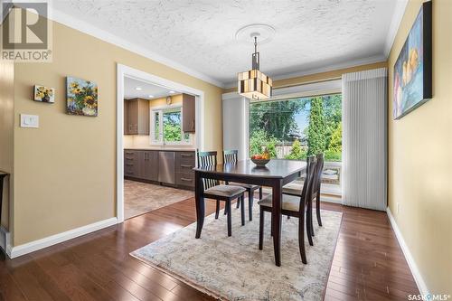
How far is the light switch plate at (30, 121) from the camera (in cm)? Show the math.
Edges: (19, 121), (39, 121)
Actual span ≈ 18.4 cm
Apparent span = 39 - 19 = 20 px
Focal length ≈ 220 px
Distance = focal length * actual span / apparent span = 220 * 18.4 / 20 = 202.4 cm
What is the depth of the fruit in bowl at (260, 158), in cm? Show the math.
Edges: (252, 161), (269, 154)
Actual span ≈ 23.3 cm
Apparent span = sqrt((269 - 252)^2 + (161 - 154)^2) = 18 px
Distance = focal length * actual span / apparent span = 220 * 23.3 / 18 = 284.8 cm
